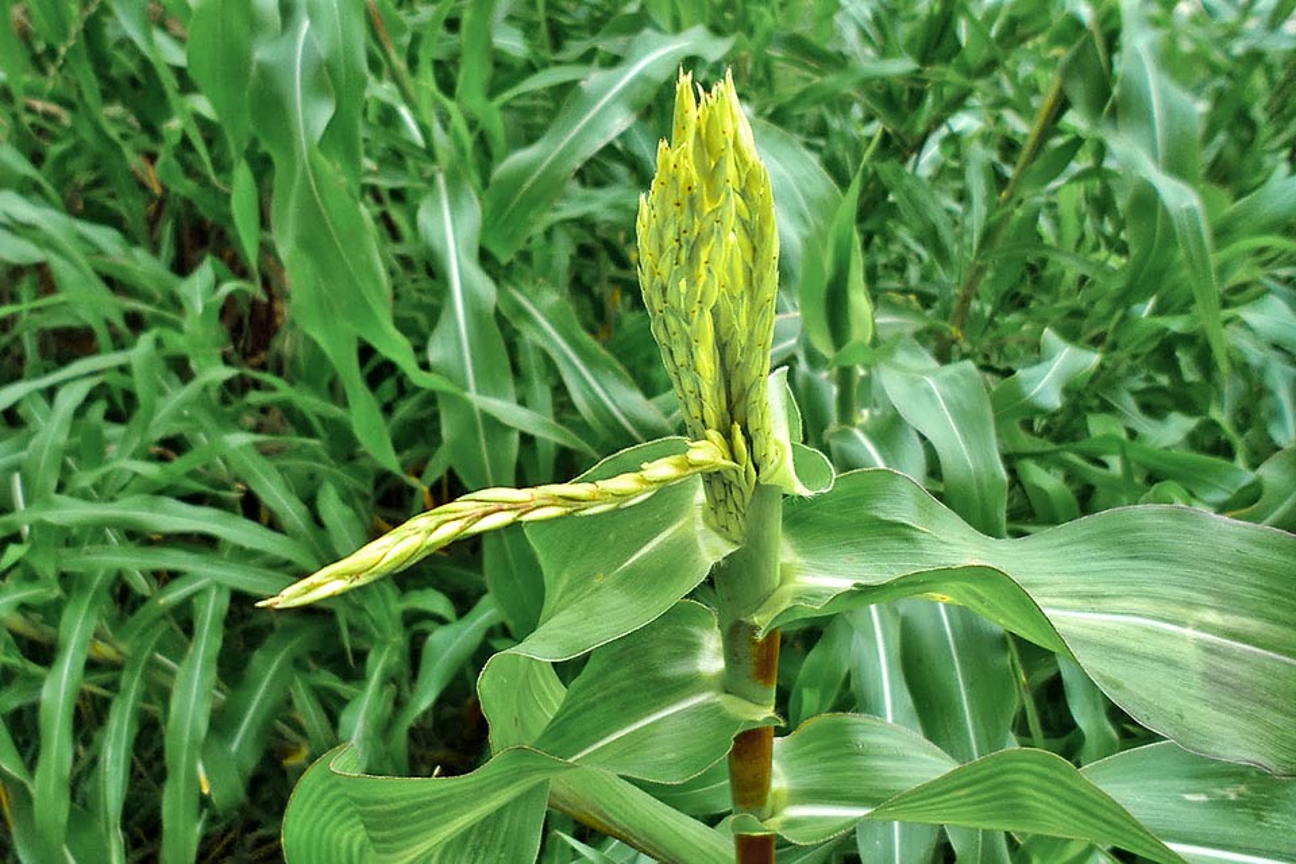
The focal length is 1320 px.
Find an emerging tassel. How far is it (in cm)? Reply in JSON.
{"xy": [714, 288], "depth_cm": 54.5}
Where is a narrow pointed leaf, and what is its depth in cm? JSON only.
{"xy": [467, 336], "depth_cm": 107.8}
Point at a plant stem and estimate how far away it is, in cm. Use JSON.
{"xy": [1006, 197], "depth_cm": 121.4}
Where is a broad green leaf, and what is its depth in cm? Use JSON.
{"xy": [1167, 170], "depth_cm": 105.1}
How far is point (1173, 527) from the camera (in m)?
0.642
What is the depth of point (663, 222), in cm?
53.9
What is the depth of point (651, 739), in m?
0.672
